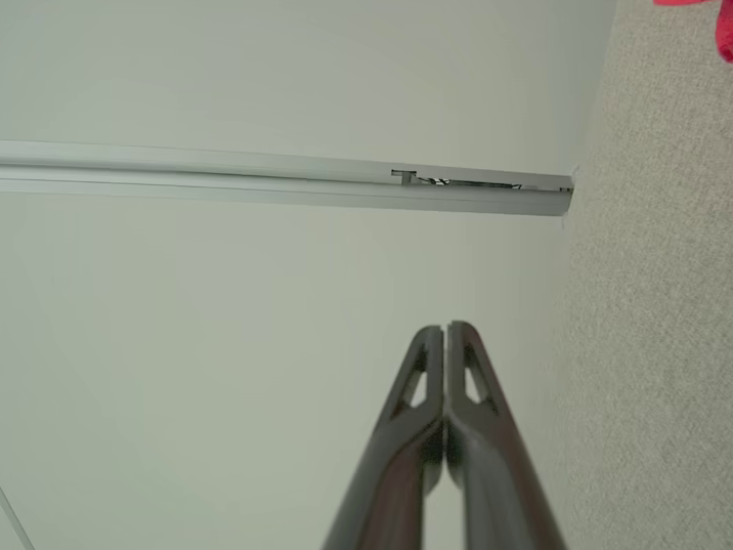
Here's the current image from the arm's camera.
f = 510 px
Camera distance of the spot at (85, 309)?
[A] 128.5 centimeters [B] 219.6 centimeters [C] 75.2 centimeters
[C]
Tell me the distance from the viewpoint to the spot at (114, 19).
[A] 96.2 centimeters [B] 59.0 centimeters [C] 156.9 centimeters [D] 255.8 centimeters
[B]
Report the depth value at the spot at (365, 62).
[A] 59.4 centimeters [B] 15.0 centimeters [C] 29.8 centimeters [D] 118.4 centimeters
[A]
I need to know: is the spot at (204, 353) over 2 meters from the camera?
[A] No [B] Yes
[A]
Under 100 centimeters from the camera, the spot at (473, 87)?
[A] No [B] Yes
[B]
